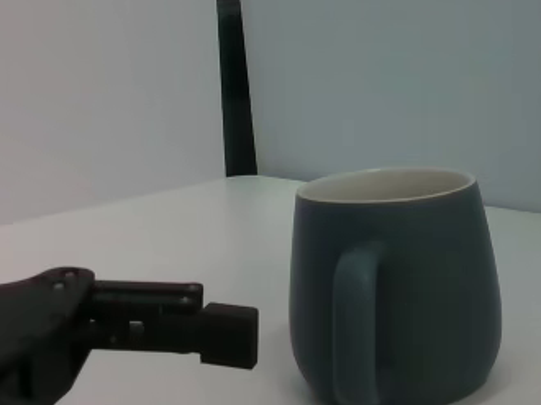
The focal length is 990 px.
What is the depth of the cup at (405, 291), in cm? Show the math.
Physical size: about 8.8 cm
Opposite edges: (290, 291), (499, 291)
Size in the image = 499 - 290 = 209 px
Depth = focal length * physical size / size in the image = 990 * 8.8 / 209 = 41.7 cm
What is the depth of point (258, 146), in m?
1.000
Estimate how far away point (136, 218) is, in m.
0.815
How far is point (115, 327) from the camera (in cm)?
33.9
